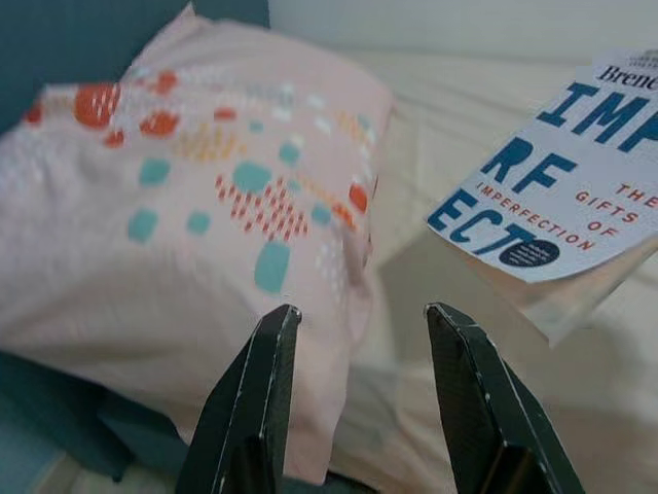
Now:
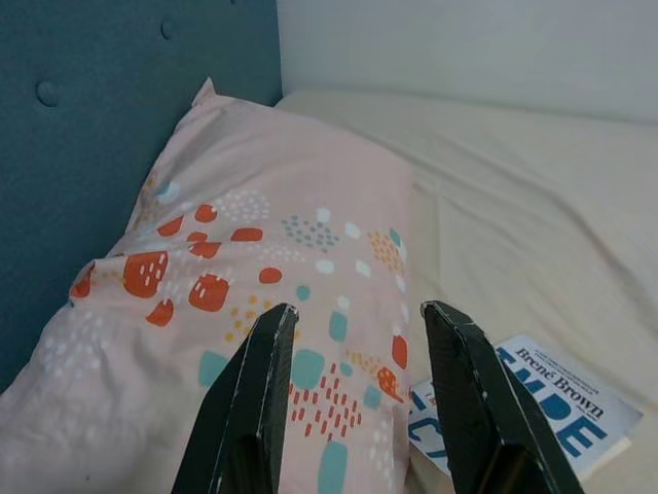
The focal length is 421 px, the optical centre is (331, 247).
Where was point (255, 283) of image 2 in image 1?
[209, 119]
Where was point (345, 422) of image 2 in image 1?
[290, 227]
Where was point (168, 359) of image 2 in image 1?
[111, 167]
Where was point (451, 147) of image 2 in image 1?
[435, 84]
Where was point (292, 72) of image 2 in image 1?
[280, 28]
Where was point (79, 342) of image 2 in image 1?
[24, 156]
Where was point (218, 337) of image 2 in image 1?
[163, 150]
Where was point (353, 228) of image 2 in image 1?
[316, 100]
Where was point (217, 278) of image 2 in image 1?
[170, 112]
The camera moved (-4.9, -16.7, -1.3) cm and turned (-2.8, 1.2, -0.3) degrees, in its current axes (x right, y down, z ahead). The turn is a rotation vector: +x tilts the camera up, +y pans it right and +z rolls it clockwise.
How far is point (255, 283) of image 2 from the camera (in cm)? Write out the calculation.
Same point in image 1: (209, 119)
Lens distortion: small
Without the rotation = (209, 119) rotated by (2.8, -1.2, 0.3) degrees = (198, 95)
Parallax in y = 95 - 283 = -188 px
Pixels from centre = 95 - 247 = -152 px
Depth = (focal length * move down - pixels from centre * move ahead) / parallax = (421 * (-16.7) - (-152) * (-1.3)) / (-188) = (-7030.7 - 197.6) / (-188) = -7228.3 / (-188) = 38.4 cm
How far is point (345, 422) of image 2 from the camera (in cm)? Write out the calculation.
Same point in image 1: (290, 227)
Lens distortion: small
Without the rotation = (290, 227) rotated by (2.8, -1.2, 0.3) degrees = (281, 206)
Parallax in y = 206 - 422 = -216 px
Pixels from centre = 206 - 247 = -41 px
Depth = (focal length * move down - pixels from centre * move ahead) / parallax = (421 * (-16.7) - (-41) * (-1.3)) / (-216) = (-7030.7 - 53.3) / (-216) = -7084 / (-216) = 32.8 cm
